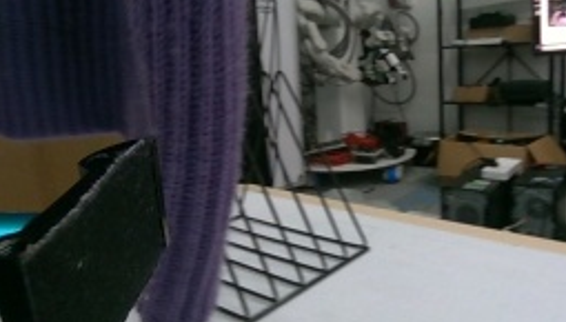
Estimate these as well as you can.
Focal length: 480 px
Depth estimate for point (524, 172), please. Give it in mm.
1759mm.
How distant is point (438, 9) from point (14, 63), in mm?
3153mm.
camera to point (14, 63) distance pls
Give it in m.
0.185m.
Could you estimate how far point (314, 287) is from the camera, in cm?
41.8cm.
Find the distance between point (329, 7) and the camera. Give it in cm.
293.8cm.
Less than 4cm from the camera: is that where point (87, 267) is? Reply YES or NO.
NO.
